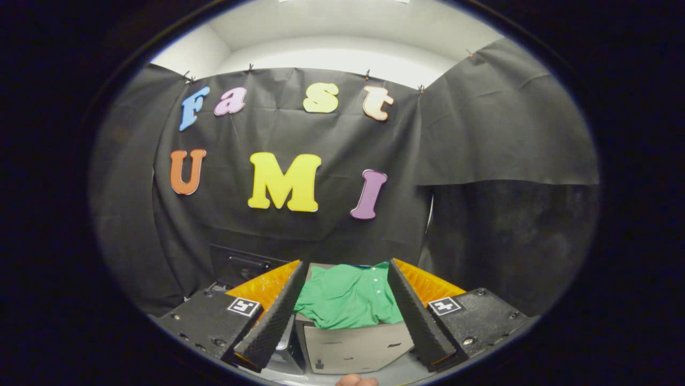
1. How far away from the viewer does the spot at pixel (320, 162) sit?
0.833 m.
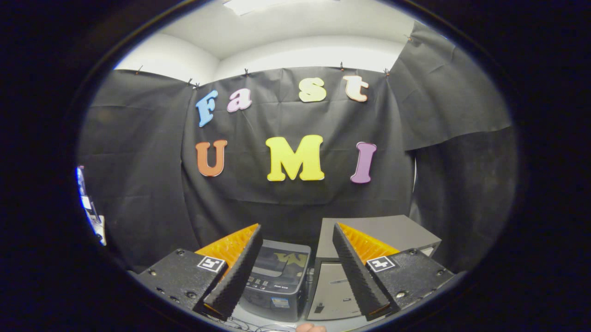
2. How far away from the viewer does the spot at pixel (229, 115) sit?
0.693 m.
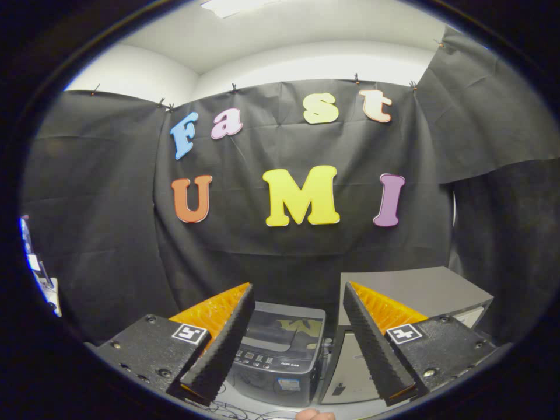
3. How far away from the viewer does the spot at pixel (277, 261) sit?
0.957 m.
